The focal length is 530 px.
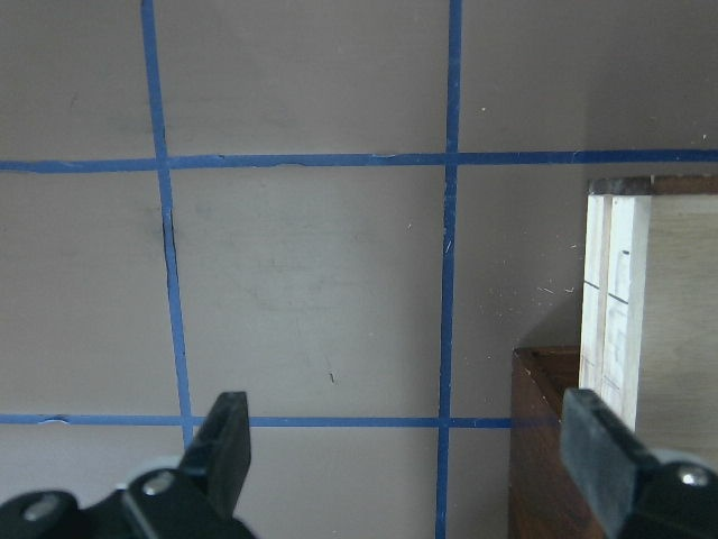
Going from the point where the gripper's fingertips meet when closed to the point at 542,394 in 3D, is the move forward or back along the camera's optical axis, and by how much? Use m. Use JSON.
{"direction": "forward", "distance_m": 0.220}

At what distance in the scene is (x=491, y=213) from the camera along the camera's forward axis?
1.430 feet

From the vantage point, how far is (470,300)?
0.453 metres

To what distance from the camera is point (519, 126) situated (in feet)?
1.379

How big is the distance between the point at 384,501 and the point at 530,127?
36.2 centimetres

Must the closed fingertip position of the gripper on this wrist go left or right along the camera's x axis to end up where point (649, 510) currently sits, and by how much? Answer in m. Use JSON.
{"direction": "right", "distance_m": 0.033}

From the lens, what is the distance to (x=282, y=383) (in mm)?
475

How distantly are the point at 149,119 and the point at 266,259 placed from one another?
148mm

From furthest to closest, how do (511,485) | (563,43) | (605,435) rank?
(511,485) > (563,43) > (605,435)

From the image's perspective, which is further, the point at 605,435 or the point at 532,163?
the point at 532,163

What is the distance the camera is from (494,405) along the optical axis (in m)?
0.473

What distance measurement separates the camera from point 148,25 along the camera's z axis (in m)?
0.411

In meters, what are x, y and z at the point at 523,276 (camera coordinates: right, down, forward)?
(0.132, 0.007, 0.447)

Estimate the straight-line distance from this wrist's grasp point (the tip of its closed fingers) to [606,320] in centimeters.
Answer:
18.9

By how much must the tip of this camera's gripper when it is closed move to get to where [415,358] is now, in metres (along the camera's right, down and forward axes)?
(0.031, 0.042, 0.306)

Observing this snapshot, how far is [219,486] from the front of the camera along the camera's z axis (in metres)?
0.116

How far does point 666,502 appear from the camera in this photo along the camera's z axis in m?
0.088

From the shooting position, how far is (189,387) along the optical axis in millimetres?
478

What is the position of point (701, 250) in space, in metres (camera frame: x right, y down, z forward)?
(0.201, -0.010, 0.315)

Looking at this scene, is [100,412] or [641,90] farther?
[100,412]

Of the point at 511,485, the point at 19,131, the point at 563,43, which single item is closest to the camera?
the point at 563,43

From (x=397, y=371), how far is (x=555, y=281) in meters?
0.158

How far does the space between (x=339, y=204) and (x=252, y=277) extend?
9.9 cm

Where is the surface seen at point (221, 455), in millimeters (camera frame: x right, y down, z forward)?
(-33, 42, 118)

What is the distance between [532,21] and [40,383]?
0.527 m

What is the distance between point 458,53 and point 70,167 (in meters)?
0.332

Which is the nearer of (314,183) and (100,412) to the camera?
(314,183)
